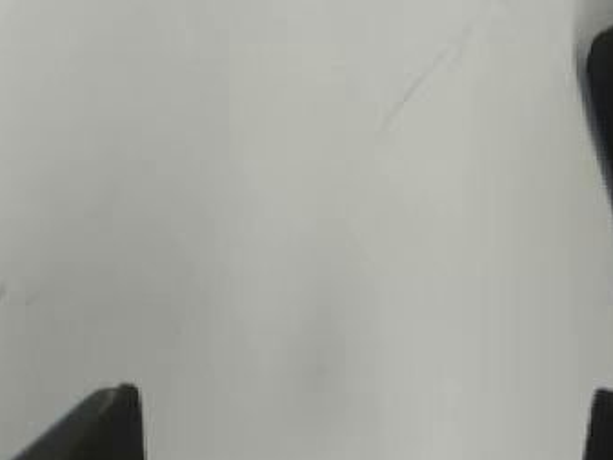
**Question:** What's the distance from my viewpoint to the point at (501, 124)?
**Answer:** Approximately 347 mm.

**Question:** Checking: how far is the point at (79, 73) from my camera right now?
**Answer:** Approximately 331 mm.

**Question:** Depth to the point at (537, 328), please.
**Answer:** Approximately 339 mm.

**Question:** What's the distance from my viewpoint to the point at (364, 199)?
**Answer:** Approximately 338 mm.

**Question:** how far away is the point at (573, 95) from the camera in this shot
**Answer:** Approximately 351 mm.

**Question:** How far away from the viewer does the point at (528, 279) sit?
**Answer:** Approximately 340 mm.

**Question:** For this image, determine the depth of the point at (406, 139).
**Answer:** Approximately 342 mm.

